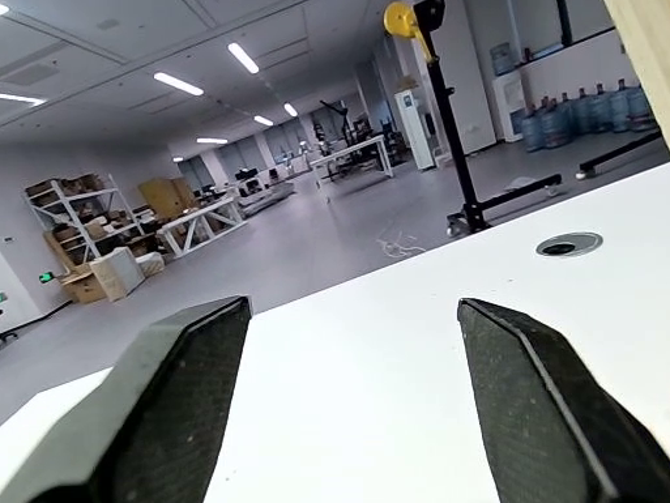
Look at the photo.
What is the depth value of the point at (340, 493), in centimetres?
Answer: That's 21.4 cm.
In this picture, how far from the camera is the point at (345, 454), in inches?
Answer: The camera is 9.5 in from the point at (345, 454).
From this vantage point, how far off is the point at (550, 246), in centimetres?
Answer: I'd say 39.6 cm.
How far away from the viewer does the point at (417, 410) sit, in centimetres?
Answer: Somewhere near 24.8 cm.
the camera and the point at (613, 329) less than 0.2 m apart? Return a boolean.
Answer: false
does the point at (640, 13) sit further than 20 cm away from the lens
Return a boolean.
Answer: false
